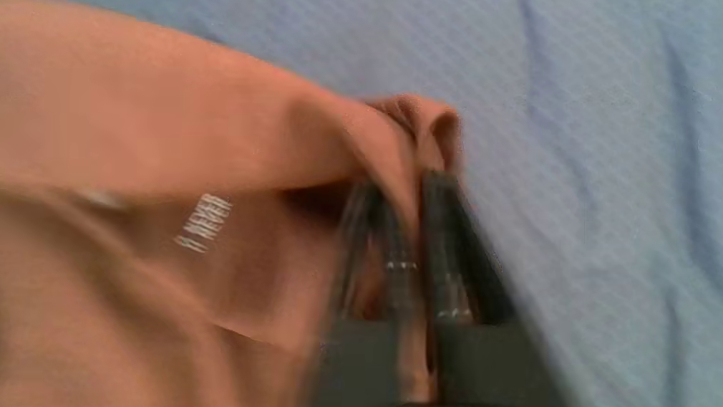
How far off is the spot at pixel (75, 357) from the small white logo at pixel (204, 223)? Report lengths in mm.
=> 70 mm
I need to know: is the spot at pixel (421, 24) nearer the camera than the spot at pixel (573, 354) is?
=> no
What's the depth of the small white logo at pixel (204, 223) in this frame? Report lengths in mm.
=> 193 mm
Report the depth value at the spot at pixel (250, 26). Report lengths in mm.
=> 216 mm
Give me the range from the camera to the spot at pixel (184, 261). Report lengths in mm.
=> 193 mm
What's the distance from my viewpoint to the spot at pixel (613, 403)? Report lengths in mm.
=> 179 mm
